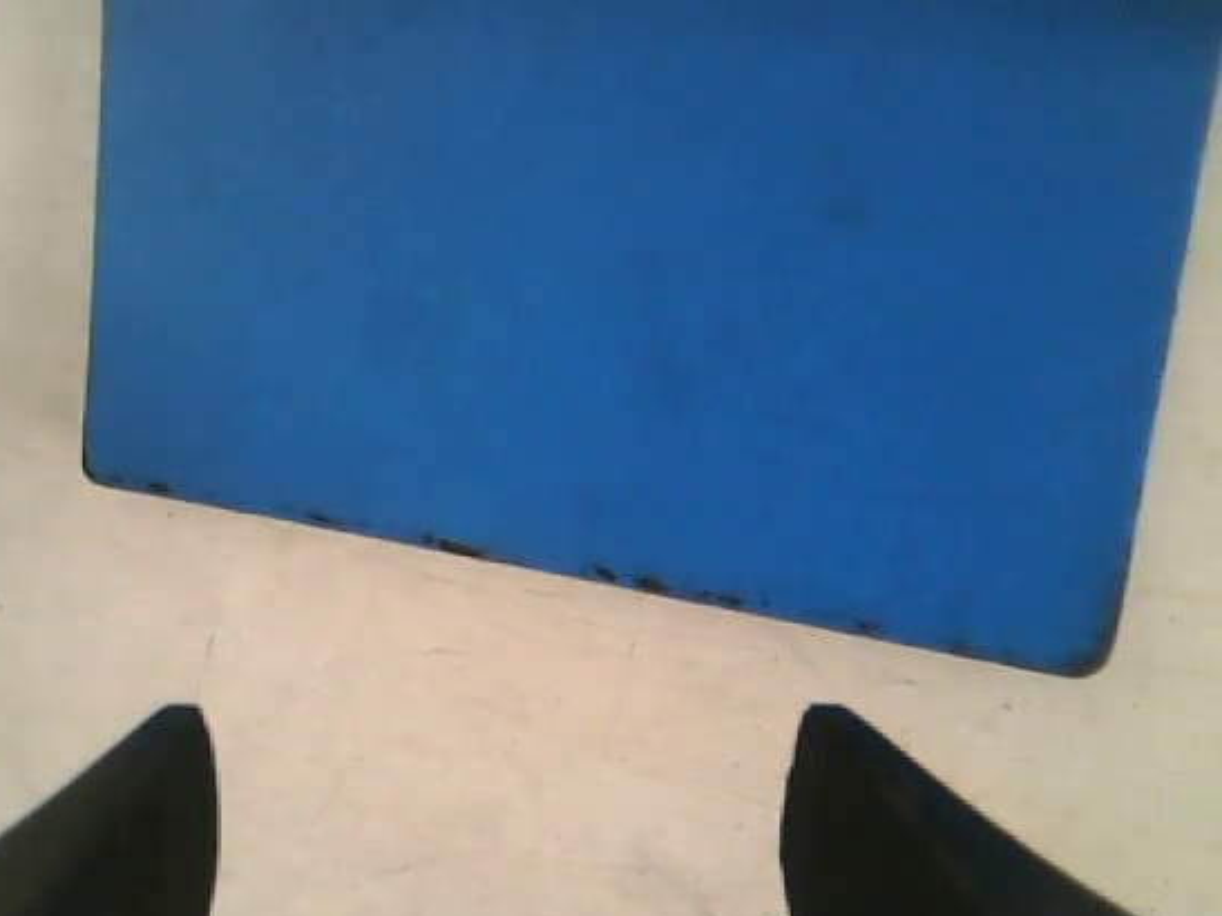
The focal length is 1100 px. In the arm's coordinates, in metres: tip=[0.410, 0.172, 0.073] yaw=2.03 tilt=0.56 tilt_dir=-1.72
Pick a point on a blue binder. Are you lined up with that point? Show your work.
Blue binder: pixel (733, 302)
Spot straight below the gripper: (699, 656)
Gap right in the image ≈ 0.006 m
Gap up in the image ≈ 0.060 m
Image right, in the arm's axes = (cos(yaw), sin(yaw)) = (cos(2.03), sin(2.03)) = (-0.443, 0.896)
Image up, in the arm's axes = (-sin(yaw), cos(yaw)) = (-0.896, -0.443)
Move = gap right × image right + gap up × image up = 0.006 × (-0.443, 0.896) + 0.060 × (-0.896, -0.443) = (-0.056, -0.021) m
Target = tip + move = (0.410, 0.172) + (-0.056, -0.021) = (0.354, 0.151) m
Distance to move = √((-0.056)² + (-0.021)²) = 0.060 m
Lined up (within 0.02 m)? 0.060 ≥ 0.02, so no
